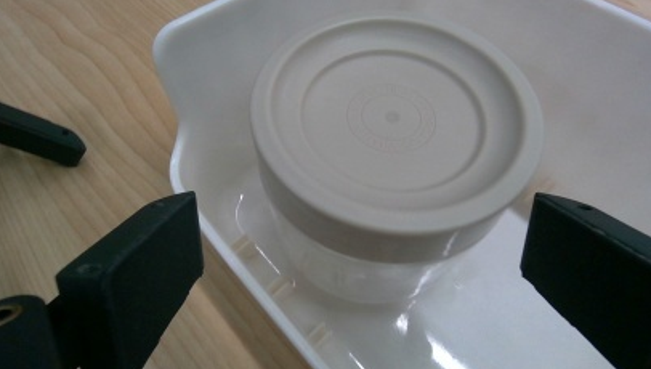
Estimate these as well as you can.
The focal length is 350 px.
Input: How far off is point x=401, y=257 from whoever took this picture? Round it.
Output: 9 cm.
Input: How far back from point x=420, y=182 is point x=217, y=103 along the optical axis? Round it.
Output: 5 cm.
Input: Between point x=420, y=182 and point x=342, y=114, what's the distance? Round it.
Output: 3 cm.
